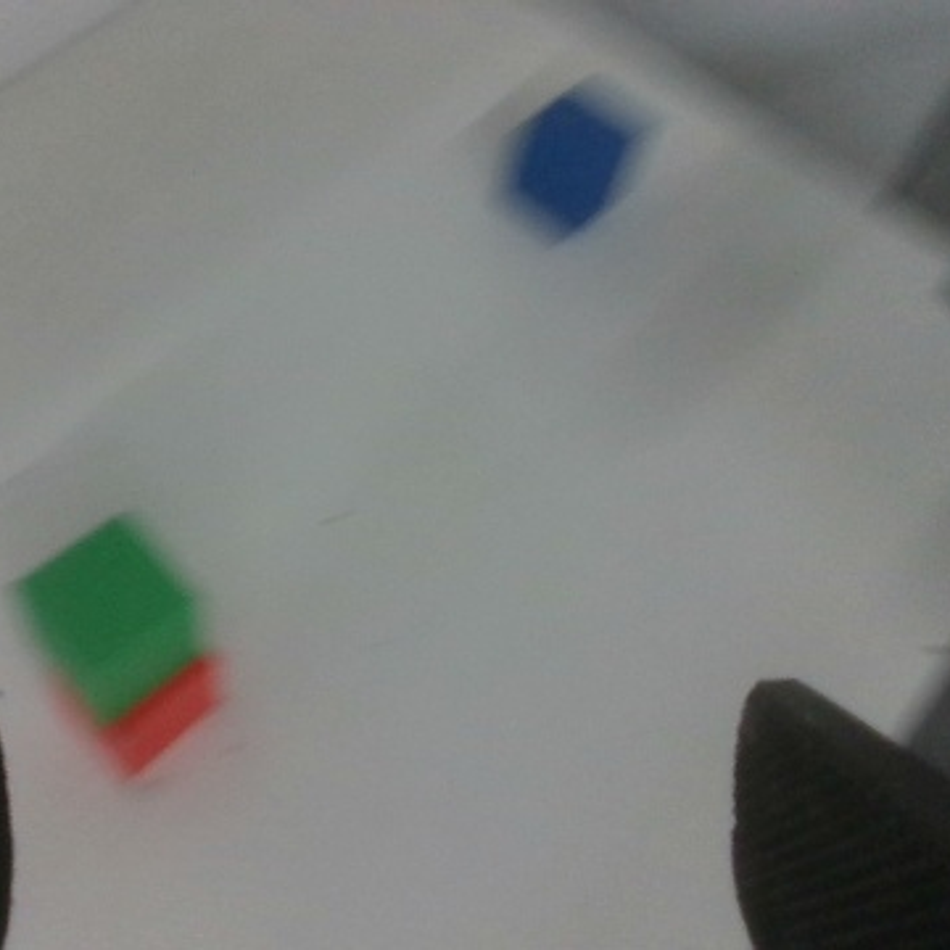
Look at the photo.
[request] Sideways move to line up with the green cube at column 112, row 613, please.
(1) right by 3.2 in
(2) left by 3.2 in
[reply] (2) left by 3.2 in
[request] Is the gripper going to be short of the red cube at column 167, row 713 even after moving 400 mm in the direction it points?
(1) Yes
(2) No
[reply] (2) No
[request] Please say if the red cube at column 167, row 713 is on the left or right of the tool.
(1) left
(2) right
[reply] (1) left
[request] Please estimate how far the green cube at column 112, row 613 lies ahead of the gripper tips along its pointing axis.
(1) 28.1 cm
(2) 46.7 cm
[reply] (1) 28.1 cm
